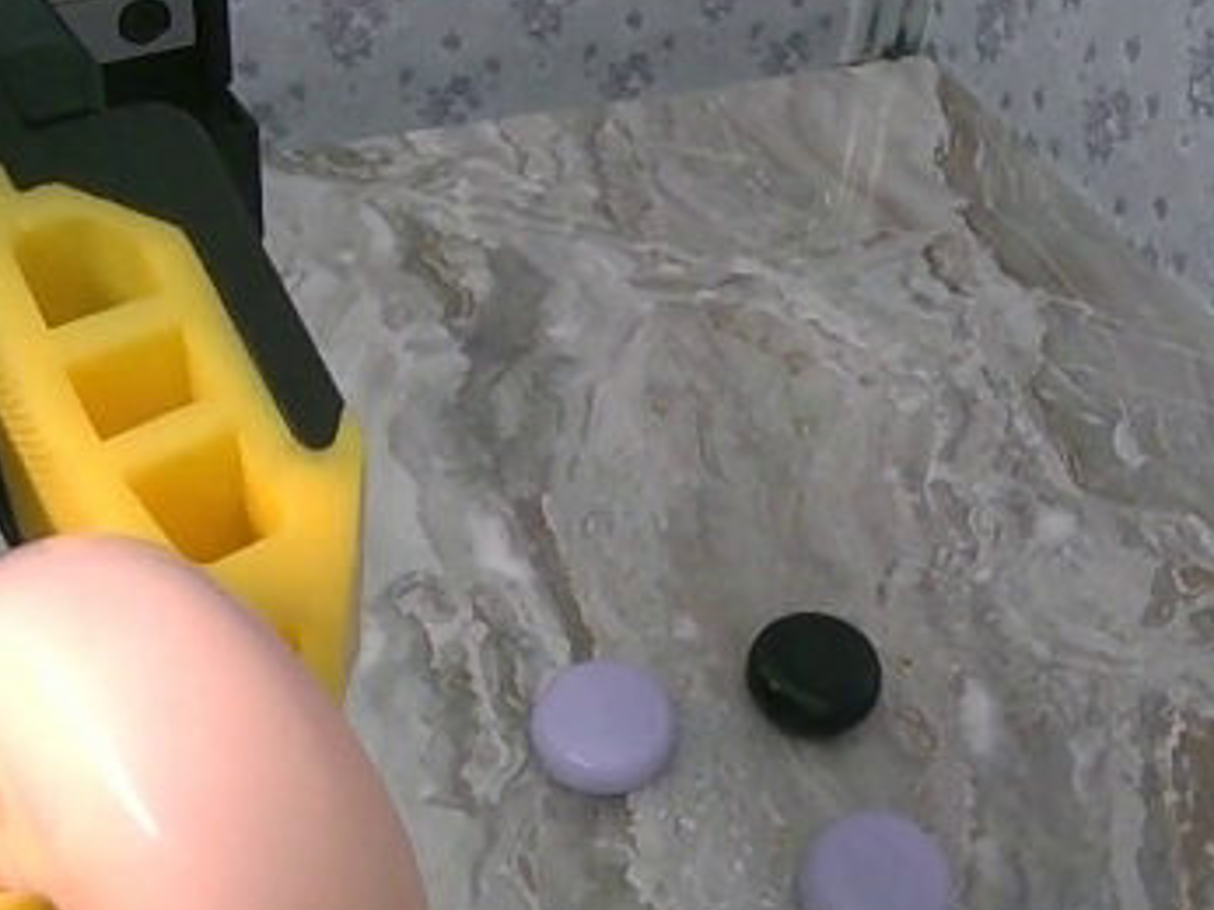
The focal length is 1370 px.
(1) In a horizontally flipped, selfie-style version of this photo, is the black puck located at x=813, y=670 on the right or left?
1: left
2: right
Solution: 1
(2) Reading the picture upward from its lower edge, which comes last, the lilac puck located at x=876, y=890 or the black puck located at x=813, y=670?
1: the lilac puck
2: the black puck
Solution: 2
(3) Does dragging the black puck located at x=813, y=670 rightward take it away from the middle of the image?
1: no
2: yes
Solution: 2
